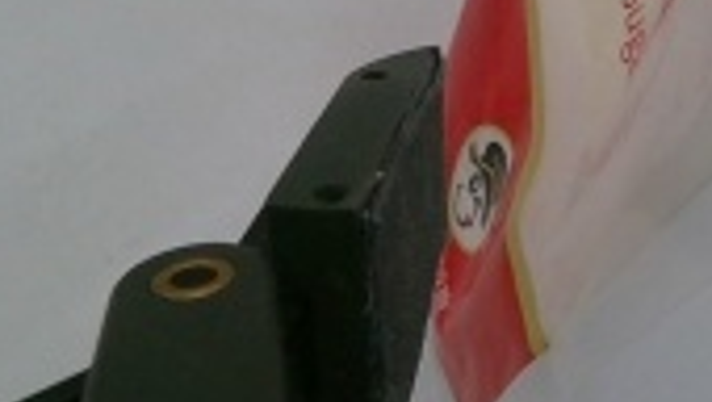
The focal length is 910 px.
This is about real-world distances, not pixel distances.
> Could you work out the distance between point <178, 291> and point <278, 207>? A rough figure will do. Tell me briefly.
I get 1 cm.
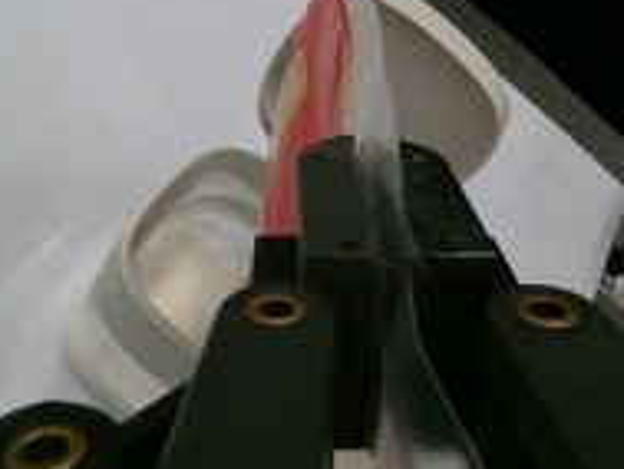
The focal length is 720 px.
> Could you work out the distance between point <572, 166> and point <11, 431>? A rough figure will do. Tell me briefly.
I get 48 cm.
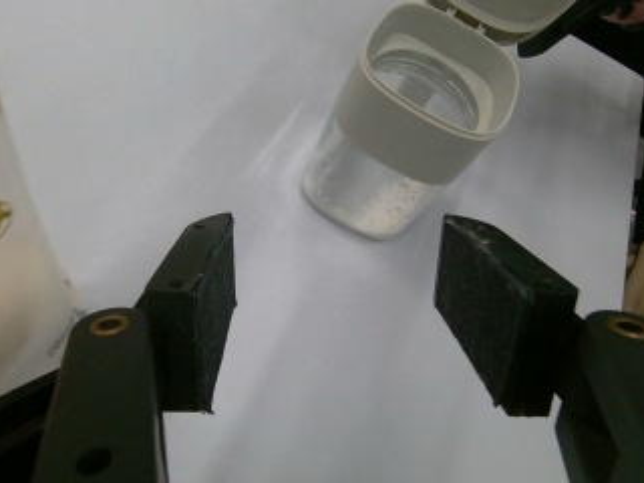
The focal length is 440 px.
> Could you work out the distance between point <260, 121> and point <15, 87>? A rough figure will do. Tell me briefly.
I get 15 cm.
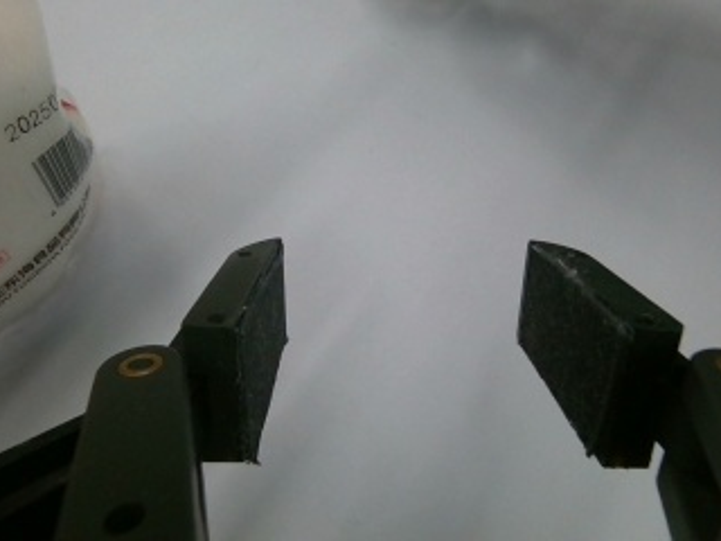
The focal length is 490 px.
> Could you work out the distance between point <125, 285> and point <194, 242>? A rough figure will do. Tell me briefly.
I get 3 cm.
